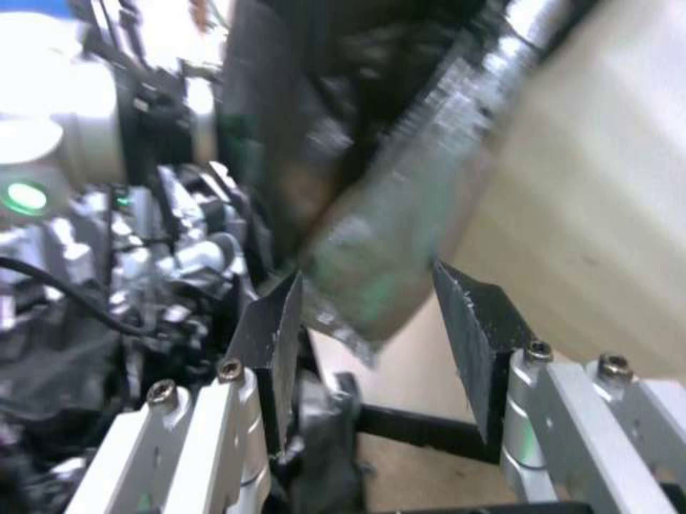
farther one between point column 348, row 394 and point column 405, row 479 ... point column 348, row 394
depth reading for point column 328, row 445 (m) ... 0.674
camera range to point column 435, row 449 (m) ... 0.631
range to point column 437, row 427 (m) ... 0.620
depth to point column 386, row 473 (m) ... 0.624
